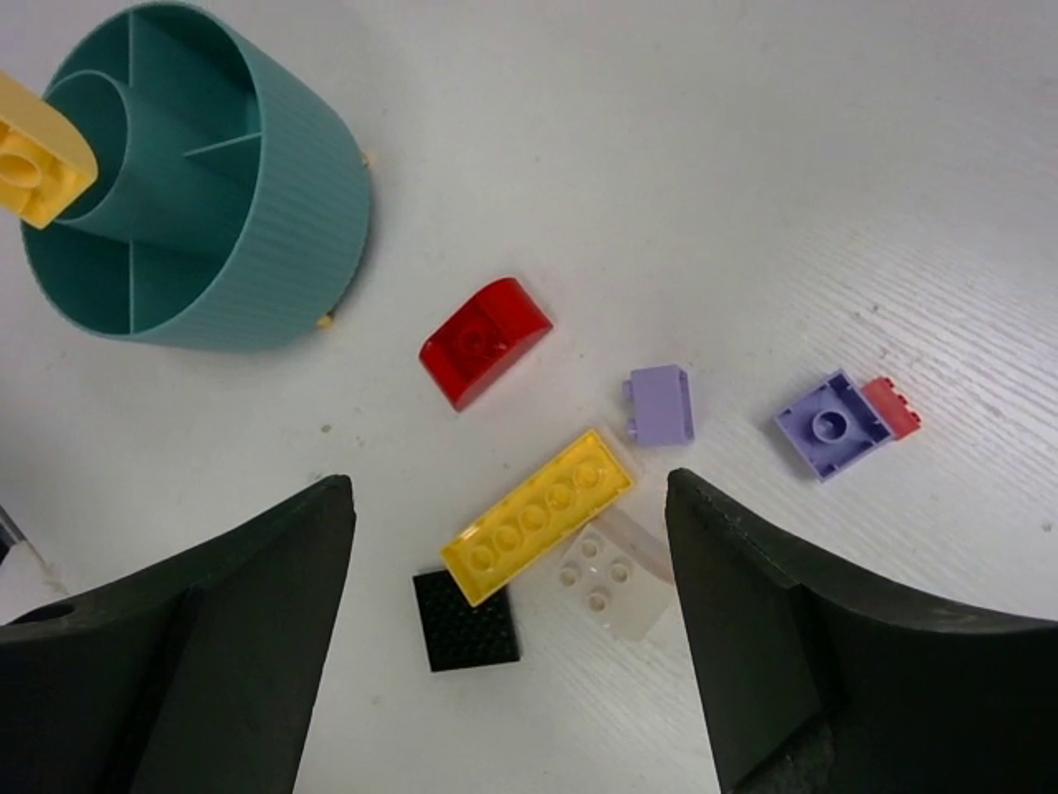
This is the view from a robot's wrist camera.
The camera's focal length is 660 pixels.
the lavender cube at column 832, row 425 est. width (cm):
3.1
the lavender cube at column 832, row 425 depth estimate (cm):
25.0
